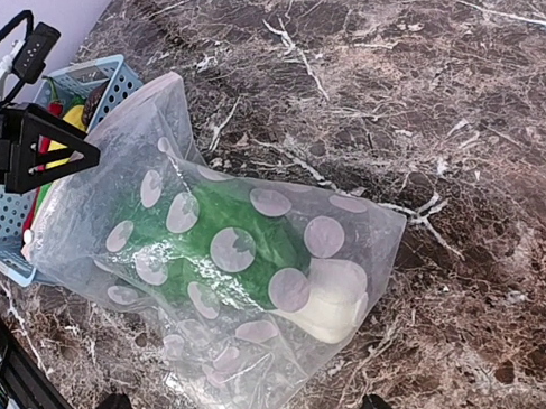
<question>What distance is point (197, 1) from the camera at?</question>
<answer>543 millimetres.</answer>
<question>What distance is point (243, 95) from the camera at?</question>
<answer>419 millimetres.</answer>
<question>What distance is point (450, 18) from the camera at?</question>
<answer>343 millimetres.</answer>
